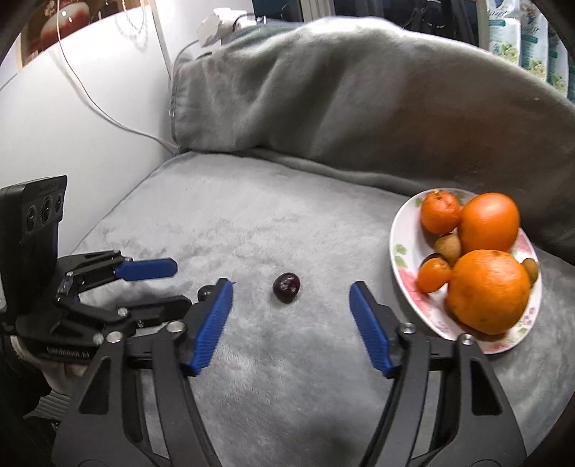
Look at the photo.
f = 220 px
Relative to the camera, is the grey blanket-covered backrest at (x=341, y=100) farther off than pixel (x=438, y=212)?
Yes.
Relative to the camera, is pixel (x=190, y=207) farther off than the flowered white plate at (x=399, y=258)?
Yes.
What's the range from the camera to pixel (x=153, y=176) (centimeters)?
About 38.5 centimeters from the camera.
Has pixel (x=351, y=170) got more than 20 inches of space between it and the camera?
No.
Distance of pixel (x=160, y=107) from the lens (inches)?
Roughly 14.4 inches.
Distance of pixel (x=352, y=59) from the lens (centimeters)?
17.8 centimeters or so.
